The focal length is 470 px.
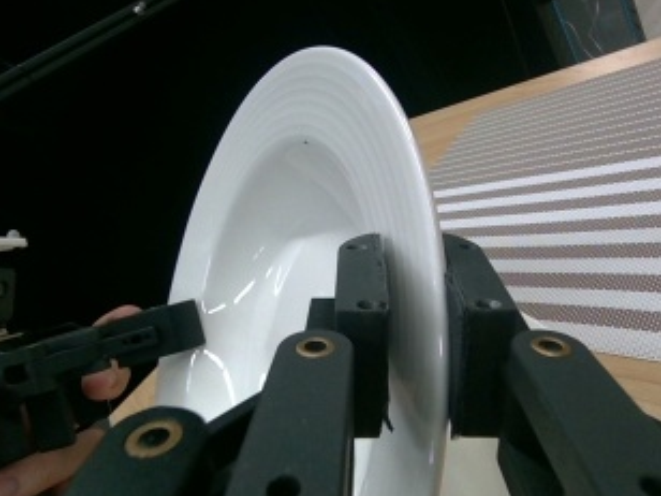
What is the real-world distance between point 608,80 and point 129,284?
106.1 centimetres

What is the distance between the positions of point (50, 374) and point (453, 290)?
18.8 centimetres

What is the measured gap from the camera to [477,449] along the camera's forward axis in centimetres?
19.3

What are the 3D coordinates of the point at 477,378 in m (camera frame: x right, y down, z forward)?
(0.025, 0.022, 0.077)

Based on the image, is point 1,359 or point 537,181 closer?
point 1,359

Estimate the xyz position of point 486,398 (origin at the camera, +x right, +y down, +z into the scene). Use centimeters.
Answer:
(2.7, 2.6, 7.8)

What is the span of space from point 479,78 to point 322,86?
1357 mm

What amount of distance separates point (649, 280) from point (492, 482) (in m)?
0.118

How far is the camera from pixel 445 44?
1.320 m

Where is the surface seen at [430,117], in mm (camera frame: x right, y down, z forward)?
(134, -175, 613)

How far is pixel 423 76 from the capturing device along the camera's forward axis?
4.431 ft

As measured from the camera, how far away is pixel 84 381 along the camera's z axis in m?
0.222

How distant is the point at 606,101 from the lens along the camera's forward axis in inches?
13.98

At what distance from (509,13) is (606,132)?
1141 millimetres

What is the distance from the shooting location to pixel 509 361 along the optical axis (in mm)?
72

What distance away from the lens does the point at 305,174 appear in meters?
0.190

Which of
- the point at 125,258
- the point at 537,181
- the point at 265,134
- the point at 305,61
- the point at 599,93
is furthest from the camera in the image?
the point at 125,258

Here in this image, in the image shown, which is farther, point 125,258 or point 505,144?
point 125,258

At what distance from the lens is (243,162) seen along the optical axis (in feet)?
0.696

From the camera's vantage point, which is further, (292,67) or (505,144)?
(505,144)

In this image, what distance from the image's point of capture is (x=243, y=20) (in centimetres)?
115.5

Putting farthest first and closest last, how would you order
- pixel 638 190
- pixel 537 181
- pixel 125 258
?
pixel 125 258 → pixel 537 181 → pixel 638 190

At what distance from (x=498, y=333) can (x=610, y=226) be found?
0.715 feet
